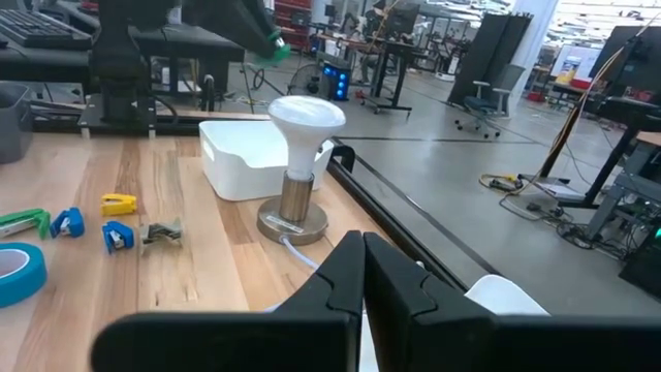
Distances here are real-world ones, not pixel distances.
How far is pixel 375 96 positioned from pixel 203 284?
485.9 cm

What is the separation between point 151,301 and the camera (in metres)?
0.318

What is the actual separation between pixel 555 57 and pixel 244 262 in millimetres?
5738

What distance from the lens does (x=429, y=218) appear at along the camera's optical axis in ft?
7.375

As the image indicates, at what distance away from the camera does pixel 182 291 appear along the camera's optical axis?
0.335 m

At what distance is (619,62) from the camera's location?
7.993 ft

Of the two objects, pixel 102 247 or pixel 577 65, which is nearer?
pixel 102 247

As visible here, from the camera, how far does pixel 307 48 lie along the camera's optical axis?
16.612 ft

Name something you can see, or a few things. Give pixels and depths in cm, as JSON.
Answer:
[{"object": "lamp", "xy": [301, 164], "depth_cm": 42.2}]

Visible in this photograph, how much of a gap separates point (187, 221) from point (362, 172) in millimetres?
2514

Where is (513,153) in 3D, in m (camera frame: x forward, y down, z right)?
(4.233, -0.437, 2.314)

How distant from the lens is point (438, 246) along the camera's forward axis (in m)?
2.095

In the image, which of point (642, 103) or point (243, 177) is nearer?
point (243, 177)

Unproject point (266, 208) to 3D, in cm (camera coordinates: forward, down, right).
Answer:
(47.2, 2.8, -9.0)

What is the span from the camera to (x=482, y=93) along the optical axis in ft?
16.186

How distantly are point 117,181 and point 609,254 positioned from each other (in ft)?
10.072

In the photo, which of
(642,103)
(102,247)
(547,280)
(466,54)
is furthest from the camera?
(466,54)

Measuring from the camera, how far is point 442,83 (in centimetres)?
590.8
